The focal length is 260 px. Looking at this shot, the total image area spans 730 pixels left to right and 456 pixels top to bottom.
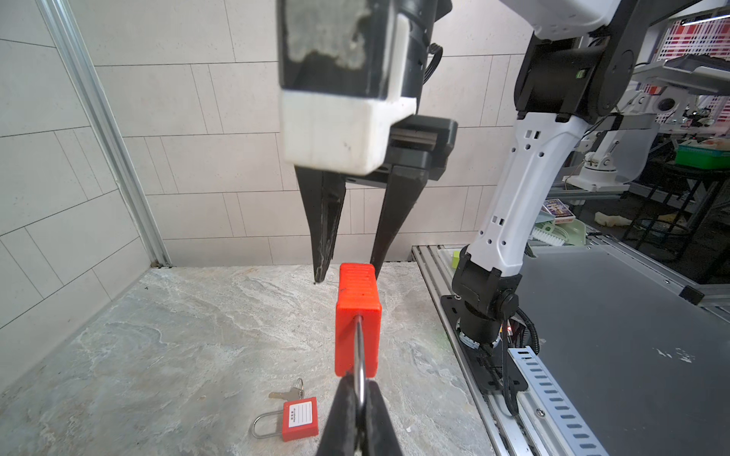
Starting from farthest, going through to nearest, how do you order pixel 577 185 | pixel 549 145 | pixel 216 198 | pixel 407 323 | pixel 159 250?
pixel 577 185 > pixel 159 250 > pixel 216 198 > pixel 407 323 > pixel 549 145

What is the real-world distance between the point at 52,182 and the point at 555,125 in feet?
2.719

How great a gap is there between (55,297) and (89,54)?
1.532ft

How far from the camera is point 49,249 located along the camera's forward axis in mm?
482

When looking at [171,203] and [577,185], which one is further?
[577,185]

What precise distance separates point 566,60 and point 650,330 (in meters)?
0.497

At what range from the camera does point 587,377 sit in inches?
15.45

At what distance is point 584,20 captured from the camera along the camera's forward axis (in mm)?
238

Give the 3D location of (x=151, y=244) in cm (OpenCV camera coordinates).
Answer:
(-54.9, 0.4, 70.0)

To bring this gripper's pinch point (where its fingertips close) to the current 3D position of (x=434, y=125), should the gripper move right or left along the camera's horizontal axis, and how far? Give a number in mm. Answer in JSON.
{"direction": "right", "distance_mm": 46}

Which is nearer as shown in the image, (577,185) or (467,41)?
(467,41)

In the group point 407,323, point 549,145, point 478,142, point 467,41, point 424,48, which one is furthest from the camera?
point 478,142

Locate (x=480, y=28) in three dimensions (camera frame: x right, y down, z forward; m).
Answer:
(0.267, -0.416, 0.530)

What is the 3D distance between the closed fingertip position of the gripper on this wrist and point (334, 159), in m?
0.076

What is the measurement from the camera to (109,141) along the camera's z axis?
57.7cm

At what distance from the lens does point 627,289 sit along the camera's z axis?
56.1 cm

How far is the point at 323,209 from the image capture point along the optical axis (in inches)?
6.34

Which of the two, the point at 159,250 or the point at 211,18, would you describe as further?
the point at 159,250

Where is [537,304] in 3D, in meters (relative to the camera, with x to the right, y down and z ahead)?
(0.385, 0.122, 0.529)

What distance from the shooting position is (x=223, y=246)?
738 mm

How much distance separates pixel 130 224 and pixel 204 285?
25.6cm

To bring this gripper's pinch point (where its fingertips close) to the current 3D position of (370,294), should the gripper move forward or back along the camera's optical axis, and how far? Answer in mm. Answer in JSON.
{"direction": "forward", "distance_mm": 28}

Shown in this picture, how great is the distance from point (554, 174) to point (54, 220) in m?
0.845

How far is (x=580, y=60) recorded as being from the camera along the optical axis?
0.267 m

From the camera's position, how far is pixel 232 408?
14.61 inches

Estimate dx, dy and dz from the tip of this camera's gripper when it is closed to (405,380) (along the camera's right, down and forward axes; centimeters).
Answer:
(8.4, 15.3, 30.7)

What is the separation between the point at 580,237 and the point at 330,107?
0.949 metres
